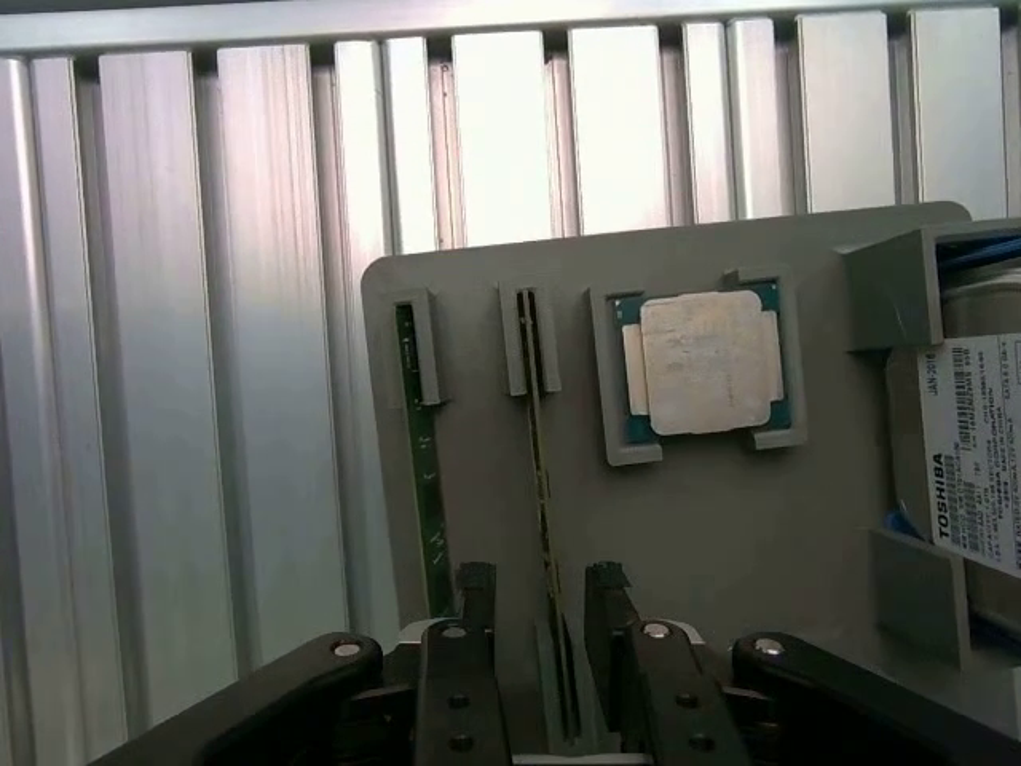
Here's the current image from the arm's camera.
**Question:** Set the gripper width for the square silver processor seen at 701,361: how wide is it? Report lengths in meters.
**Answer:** 0.044 meters.

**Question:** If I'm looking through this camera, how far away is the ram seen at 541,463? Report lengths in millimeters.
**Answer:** 198 millimeters.

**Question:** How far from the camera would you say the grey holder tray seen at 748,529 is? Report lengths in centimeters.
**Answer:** 20.7 centimeters.

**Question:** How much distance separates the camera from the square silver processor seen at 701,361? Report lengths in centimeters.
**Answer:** 19.4 centimeters.

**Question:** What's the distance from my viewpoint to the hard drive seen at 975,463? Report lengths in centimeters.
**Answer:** 16.6 centimeters.

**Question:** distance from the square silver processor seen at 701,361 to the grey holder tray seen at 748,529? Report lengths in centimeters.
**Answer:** 6.0 centimeters.

